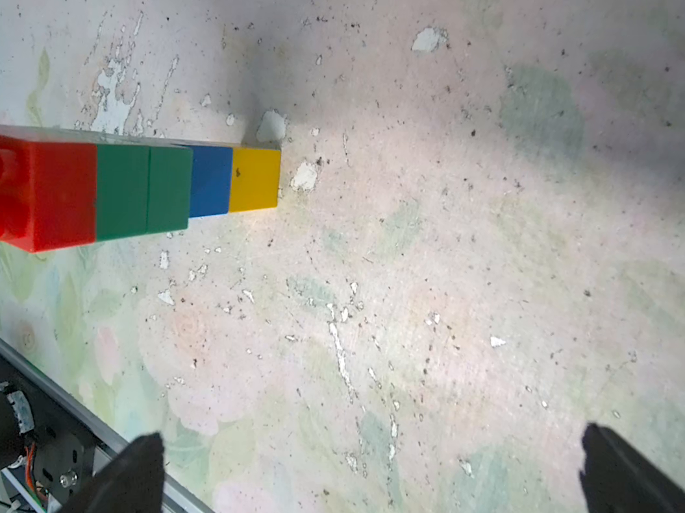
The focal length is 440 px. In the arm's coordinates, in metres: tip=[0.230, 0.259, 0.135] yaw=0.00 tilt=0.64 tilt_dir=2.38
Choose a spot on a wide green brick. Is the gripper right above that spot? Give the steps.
Wide green brick: at (124, 168)
Going straight down, the gripper lands at: (490, 307)
Offset right in the image: about -0.105 m
Offset up in the image: about 0.058 m
Image right, in the arm's axes = (cos(yaw), sin(yaw)) = (cos(0.00), sin(0.00)) = (1.000, 0.000)
Image up, in the arm's axes = (-sin(yaw), cos(yaw)) = (0.000, 1.000)
Move = offset right * image right + offset up * image up = -0.105 * (1.000, 0.000) + 0.058 * (0.000, 1.000) = (-0.105, 0.058) m
Goal = tip + move = (0.230, 0.259) + (-0.105, 0.058) = (0.125, 0.317) m
Distance to move = sqrt((-0.105)^2 + 0.058^2) = 0.120 m
Lined up (within 0.02 m)? 0.120 >= 0.02, so no
